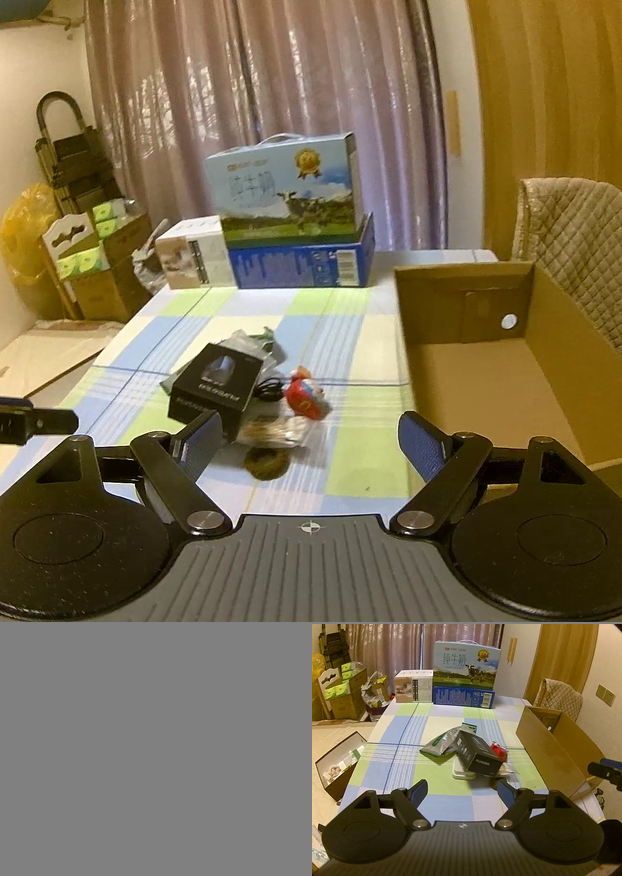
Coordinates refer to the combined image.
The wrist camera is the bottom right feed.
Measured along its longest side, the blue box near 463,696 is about 28 cm.
